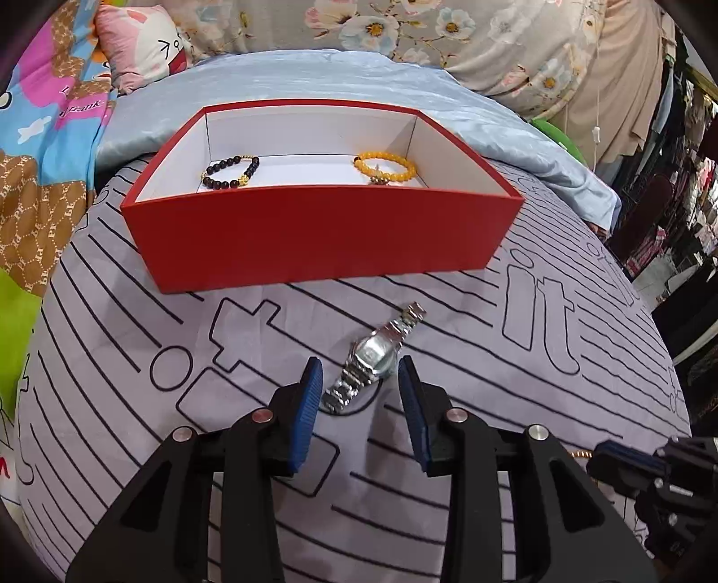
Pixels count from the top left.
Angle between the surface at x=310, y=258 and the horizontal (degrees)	90°
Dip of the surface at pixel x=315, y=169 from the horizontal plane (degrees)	1°
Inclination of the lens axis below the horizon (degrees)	52°
